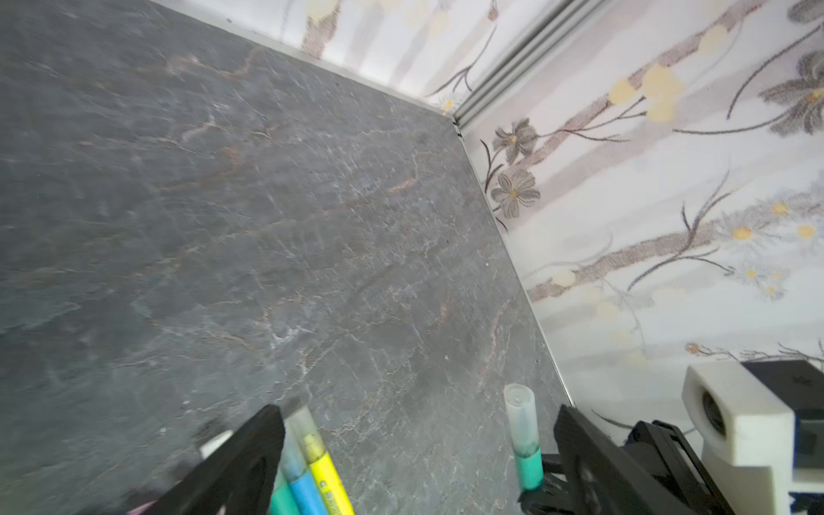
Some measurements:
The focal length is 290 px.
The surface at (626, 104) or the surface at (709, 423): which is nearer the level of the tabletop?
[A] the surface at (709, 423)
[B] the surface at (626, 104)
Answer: [A]
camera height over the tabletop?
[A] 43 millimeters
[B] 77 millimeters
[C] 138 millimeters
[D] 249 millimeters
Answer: [D]
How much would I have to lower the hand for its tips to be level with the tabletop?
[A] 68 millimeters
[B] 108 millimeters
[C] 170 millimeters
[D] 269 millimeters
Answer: [C]
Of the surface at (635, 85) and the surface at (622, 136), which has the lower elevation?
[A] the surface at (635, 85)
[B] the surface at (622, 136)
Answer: [B]
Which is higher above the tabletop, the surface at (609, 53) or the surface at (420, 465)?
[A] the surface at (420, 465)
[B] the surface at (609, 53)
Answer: [B]
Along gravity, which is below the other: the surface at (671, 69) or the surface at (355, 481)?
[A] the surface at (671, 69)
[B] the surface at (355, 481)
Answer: [B]
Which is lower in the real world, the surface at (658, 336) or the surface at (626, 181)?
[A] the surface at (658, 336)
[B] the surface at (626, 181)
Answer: [A]
